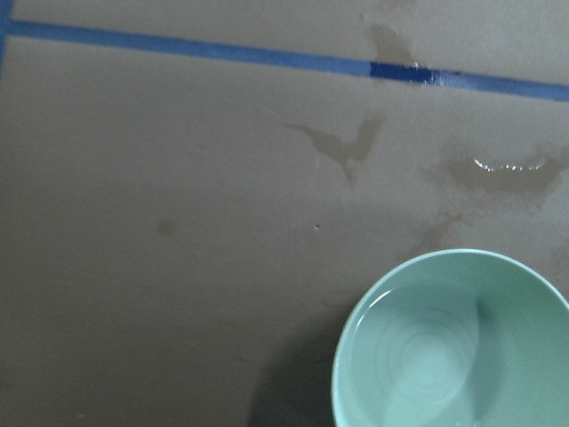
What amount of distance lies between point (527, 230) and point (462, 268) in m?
0.058

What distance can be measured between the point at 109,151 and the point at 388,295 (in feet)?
0.554

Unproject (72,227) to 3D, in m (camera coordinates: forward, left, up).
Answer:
(0.218, 0.112, -0.006)

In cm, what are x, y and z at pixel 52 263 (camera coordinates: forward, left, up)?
(21.6, 12.1, -2.5)

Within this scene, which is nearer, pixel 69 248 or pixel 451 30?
pixel 69 248

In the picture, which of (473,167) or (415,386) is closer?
(415,386)

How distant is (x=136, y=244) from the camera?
0.220m

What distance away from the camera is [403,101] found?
0.784 ft

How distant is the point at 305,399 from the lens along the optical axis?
0.217m

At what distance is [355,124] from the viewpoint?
9.28 inches

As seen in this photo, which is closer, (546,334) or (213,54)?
(546,334)

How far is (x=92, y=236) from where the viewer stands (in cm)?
21.9

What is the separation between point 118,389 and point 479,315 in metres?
0.191

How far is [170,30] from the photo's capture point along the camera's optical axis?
9.22 inches

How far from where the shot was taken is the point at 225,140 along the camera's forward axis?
22.9 centimetres

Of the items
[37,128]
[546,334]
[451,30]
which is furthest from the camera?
[451,30]

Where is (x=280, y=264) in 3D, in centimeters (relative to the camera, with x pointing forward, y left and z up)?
(22.4, 0.2, -2.6)

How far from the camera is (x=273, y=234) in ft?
0.740

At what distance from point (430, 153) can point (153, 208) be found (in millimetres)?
158

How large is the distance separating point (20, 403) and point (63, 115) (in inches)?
5.93

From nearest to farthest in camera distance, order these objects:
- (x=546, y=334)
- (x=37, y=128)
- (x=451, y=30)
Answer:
1. (x=546, y=334)
2. (x=37, y=128)
3. (x=451, y=30)

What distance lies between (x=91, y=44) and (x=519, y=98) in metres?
0.248

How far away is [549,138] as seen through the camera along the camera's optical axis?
0.796ft
